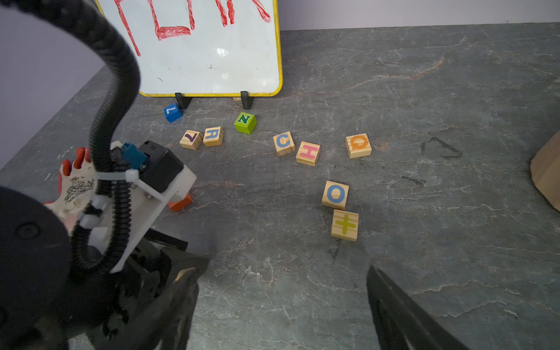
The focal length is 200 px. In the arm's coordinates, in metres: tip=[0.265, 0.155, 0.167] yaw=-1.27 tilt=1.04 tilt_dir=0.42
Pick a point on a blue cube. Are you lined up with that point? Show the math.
Blue cube: at (172, 111)
Going straight down, the gripper lands at: (307, 295)
Gap right in the image: about -0.256 m
Gap up in the image: about 0.300 m
Image right, in the arm's axes = (cos(yaw), sin(yaw)) = (cos(-1.27), sin(-1.27)) = (0.296, -0.955)
Image up, in the arm's axes = (-sin(yaw), cos(yaw)) = (0.955, 0.296)
Move = gap right * image right + gap up * image up = -0.256 * (0.296, -0.955) + 0.300 * (0.955, 0.296) = (0.211, 0.333) m
Target = tip + move = (0.265, 0.155) + (0.211, 0.333) = (0.476, 0.488) m
Distance to move = sqrt(0.211^2 + 0.333^2) = 0.394 m
Lined up (within 0.02 m)? 0.394 >= 0.02, so no
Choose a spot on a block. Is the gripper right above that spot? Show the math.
Block: at (345, 220)
Going straight down, the gripper lands at: (307, 295)
Gap right in the image: about 0.051 m
Gap up in the image: about 0.073 m
Image right, in the arm's axes = (cos(yaw), sin(yaw)) = (cos(-1.27), sin(-1.27)) = (0.296, -0.955)
Image up, in the arm's axes = (-sin(yaw), cos(yaw)) = (0.955, 0.296)
Move = gap right * image right + gap up * image up = 0.051 * (0.296, -0.955) + 0.073 * (0.955, 0.296) = (0.085, -0.027) m
Target = tip + move = (0.265, 0.155) + (0.085, -0.027) = (0.350, 0.128) m
Distance to move = sqrt(0.085^2 + (-0.027)^2) = 0.089 m
Lined up (within 0.02 m)? 0.089 >= 0.02, so no
